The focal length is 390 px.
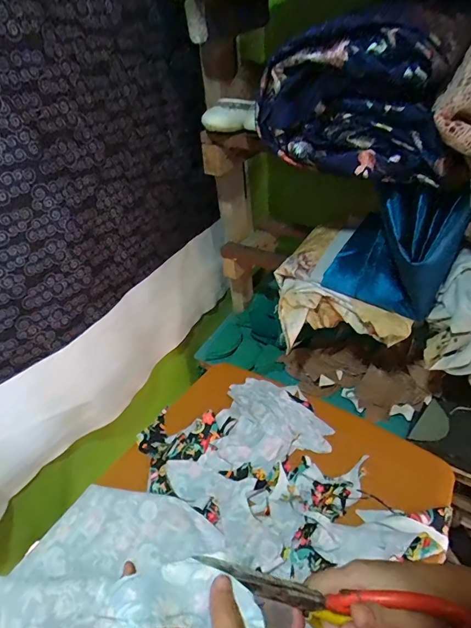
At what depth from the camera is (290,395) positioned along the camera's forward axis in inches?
28.16

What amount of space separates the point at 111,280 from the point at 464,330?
60.2cm

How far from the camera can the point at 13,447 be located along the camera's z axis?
0.700m

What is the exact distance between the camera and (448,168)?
0.508m

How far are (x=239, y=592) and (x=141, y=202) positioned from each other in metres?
0.650

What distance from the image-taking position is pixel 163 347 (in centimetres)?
95.1

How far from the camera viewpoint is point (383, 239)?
0.674 metres

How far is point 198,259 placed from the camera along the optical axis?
0.961 metres

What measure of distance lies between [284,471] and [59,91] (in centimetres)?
65.5

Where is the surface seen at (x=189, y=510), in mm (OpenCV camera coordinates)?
(-65, 275, 544)

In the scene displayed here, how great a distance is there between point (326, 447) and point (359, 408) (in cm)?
20.2

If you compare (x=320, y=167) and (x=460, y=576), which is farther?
(x=320, y=167)

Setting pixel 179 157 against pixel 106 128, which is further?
pixel 179 157

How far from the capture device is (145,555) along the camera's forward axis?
1.779 ft

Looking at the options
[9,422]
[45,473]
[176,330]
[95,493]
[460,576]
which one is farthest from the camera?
[176,330]

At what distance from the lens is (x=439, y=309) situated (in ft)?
1.994

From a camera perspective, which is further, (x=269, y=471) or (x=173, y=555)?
(x=269, y=471)

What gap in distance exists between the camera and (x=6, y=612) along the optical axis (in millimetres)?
499

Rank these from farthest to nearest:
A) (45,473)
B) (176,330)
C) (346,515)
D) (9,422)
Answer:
(176,330)
(45,473)
(9,422)
(346,515)

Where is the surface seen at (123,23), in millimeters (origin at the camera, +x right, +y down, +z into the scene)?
(-172, -446, 597)

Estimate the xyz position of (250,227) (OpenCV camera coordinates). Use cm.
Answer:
(3.7, -22.1, 99.2)

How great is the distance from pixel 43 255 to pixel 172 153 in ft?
1.105

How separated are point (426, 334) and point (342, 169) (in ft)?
1.349
